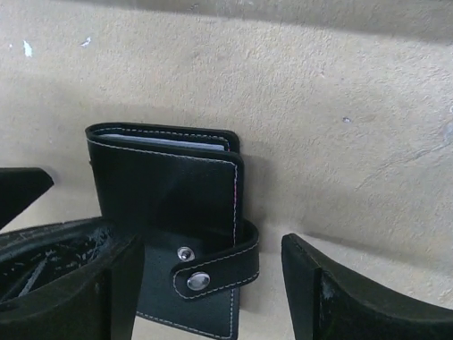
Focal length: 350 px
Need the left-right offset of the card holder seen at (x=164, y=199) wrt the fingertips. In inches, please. Maybe 0.8 in to the left.
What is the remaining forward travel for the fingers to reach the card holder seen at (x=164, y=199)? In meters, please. Something like 0.017 m.
